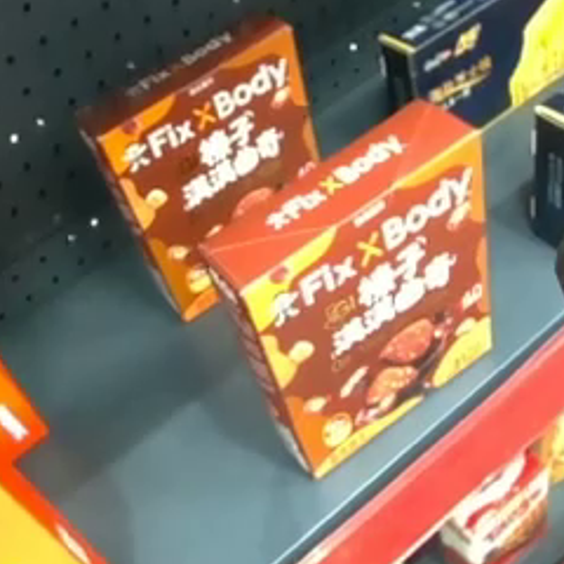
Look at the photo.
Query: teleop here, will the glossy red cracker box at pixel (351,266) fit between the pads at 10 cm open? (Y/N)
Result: N.
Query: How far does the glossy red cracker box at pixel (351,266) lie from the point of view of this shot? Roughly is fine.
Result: Roughly 36 cm.
